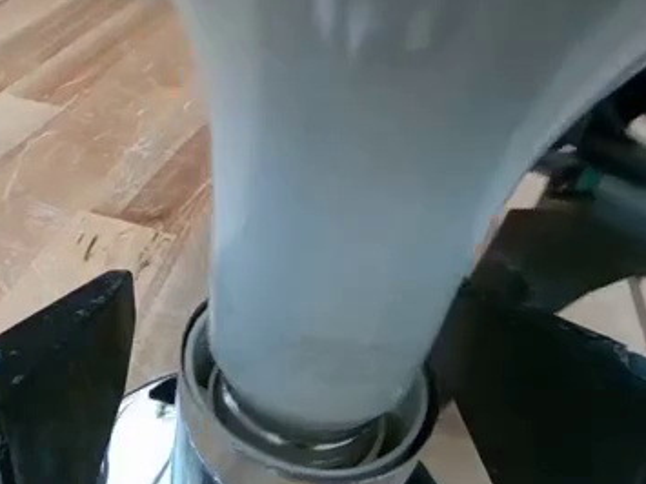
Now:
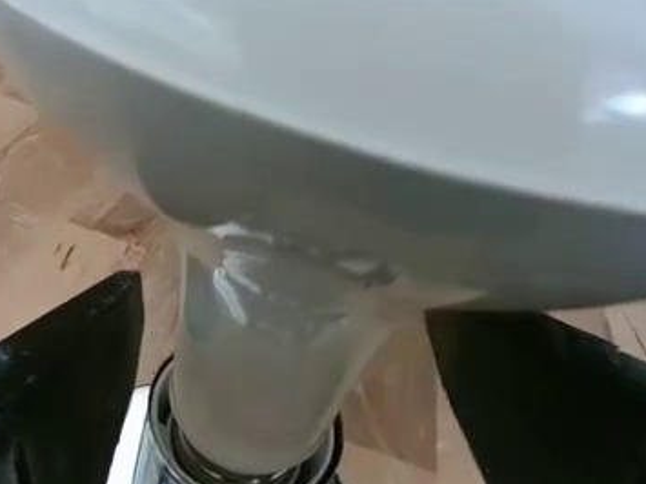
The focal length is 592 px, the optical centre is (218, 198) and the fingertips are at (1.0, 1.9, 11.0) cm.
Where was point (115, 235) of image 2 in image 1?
[142, 223]
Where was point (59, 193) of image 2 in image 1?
[80, 185]
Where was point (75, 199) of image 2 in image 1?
[97, 189]
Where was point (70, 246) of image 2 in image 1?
[92, 237]
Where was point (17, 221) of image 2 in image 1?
[35, 215]
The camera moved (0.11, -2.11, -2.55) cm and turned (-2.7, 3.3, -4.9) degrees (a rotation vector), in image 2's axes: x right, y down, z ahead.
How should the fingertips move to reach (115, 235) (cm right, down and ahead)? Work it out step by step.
Same point in image 1: (142, 223)
Lens distortion: small
With the camera's turn undone = (142, 223) rotated by (2.7, -3.3, 4.9) degrees = (106, 187)
Disparity in y = 187 - 235 = -48 px
Pixels from centre = 187 - 198 = -11 px
Depth = (focal length * move down - pixels from centre * move ahead) / disparity = (592 * (-2.11) - (-11) * (-2.55)) / (-48) = (-1249.12 - 28.05) / (-48) = -1277.17 / (-48) = 26.6 cm
Right of the camera = (x - centre x) * depth / focal length = (115 - 218) * 26.6 / 592 = -4.6 cm
Down from the camera = (y - centre y) * depth / focal length = (235 - 198) * 26.6 / 592 = 1.7 cm
From the fingertips = (right, down, depth) - fingertips = (-4.6, 1.7, 26.6) - (1.0, 1.9, 11.0) = (-5.6, -0.2, 15.6) cm
Between the fingers? no
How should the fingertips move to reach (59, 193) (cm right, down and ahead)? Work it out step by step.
Same point in image 1: (80, 185)
Lens distortion: small
With the camera's turn undone = (80, 185) rotated by (2.7, -3.3, 4.9) degrees = (46, 143)
Disparity in y = 143 - 193 = -50 px
Pixels from centre = 143 - 198 = -55 px
Depth = (focal length * move down - pixels from centre * move ahead) / disparity = (592 * (-2.11) - (-55) * (-2.55)) / (-50) = (-1249.12 - 140.25) / (-50) = -1389.37 / (-50) = 27.8 cm
Right of the camera = (x - centre x) * depth / focal length = (59 - 218) * 27.8 / 592 = -7.5 cm
Down from the camera = (y - centre y) * depth / focal length = (193 - 198) * 27.8 / 592 = -0.2 cm
From the fingertips = (right, down, depth) - fingertips = (-7.5, -0.2, 27.8) - (1.0, 1.9, 11.0) = (-8.5, -2.1, 16.8) cm
Between the fingers? no
